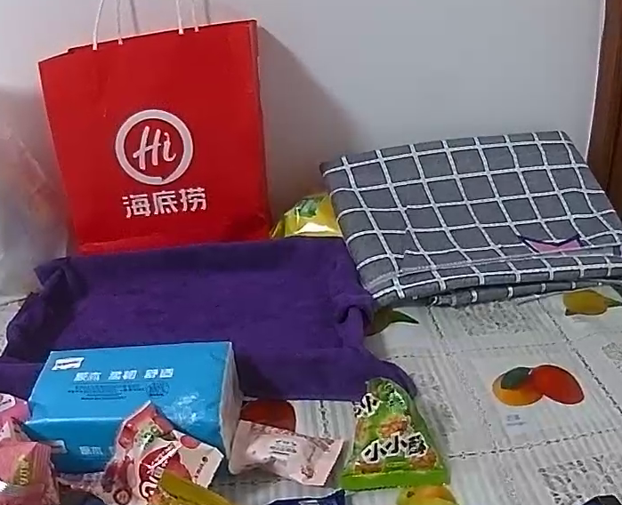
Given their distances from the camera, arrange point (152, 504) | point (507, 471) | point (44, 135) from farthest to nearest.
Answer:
point (44, 135)
point (507, 471)
point (152, 504)

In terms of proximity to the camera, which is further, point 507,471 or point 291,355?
point 291,355

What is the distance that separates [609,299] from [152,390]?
18.68 inches

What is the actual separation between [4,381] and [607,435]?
1.671 ft

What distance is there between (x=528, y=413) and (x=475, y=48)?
1.524 feet

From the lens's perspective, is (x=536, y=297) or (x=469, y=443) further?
(x=536, y=297)

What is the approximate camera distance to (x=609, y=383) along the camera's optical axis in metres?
0.415

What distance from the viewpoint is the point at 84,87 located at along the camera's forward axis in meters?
0.520

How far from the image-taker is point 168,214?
1.954 ft

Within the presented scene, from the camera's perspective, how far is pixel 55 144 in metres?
0.546

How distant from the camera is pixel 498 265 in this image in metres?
0.544

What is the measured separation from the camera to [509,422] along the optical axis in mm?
387

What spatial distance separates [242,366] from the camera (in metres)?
0.424

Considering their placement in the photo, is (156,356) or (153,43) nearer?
(156,356)

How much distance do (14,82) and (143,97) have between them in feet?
0.732

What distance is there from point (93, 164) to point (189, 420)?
1.121 feet

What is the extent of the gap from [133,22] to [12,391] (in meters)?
0.430

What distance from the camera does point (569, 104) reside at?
0.684 metres

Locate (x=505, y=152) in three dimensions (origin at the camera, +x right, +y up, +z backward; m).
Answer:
(0.244, 0.133, -0.662)

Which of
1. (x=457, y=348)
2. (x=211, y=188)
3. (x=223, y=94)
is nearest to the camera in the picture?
(x=457, y=348)

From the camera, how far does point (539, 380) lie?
1.406 feet

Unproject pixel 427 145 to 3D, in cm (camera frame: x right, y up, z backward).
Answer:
(14.3, 13.6, -66.7)

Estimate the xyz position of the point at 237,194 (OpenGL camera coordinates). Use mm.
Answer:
(-80, 64, -591)
